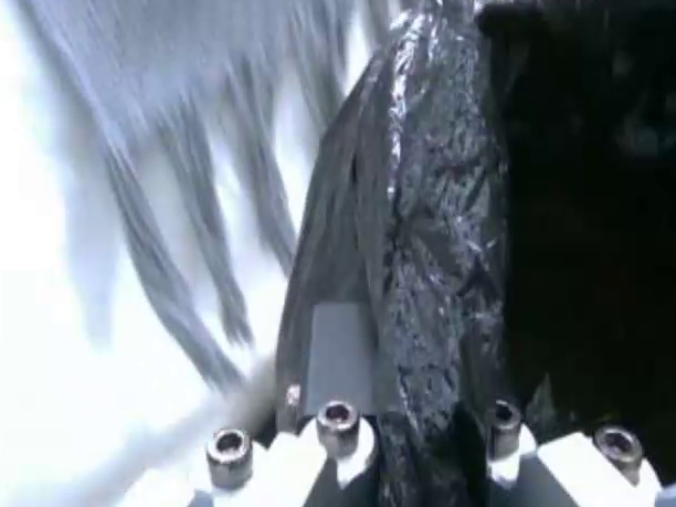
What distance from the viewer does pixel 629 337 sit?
0.687ft

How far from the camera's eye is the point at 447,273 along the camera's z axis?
104mm

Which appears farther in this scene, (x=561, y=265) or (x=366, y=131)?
(x=561, y=265)

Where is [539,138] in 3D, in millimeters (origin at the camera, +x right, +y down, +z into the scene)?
(61, -26, 166)

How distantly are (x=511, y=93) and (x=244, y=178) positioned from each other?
0.182m

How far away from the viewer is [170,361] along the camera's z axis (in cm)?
28.4

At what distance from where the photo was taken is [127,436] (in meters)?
0.280

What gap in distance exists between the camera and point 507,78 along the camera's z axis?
13.8 cm

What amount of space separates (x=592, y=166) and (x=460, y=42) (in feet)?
0.291

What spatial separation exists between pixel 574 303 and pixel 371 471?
14.0 centimetres

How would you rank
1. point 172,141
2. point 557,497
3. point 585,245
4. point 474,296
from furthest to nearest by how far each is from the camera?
point 172,141 > point 585,245 > point 474,296 > point 557,497

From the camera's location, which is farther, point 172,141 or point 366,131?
point 172,141

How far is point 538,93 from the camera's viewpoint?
0.150 meters

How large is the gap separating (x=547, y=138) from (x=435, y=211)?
77mm

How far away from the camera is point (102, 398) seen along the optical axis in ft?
0.870

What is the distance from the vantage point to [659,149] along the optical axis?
0.602ft

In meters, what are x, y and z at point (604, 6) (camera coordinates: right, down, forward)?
(0.070, -0.049, 0.144)

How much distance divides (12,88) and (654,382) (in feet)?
0.903

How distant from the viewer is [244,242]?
0.299m

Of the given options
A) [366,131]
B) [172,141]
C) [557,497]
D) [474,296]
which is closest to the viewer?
[557,497]

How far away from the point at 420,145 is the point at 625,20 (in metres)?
0.083

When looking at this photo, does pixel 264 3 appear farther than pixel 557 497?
Yes

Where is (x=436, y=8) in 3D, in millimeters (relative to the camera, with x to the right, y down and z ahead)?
(22, -41, 124)
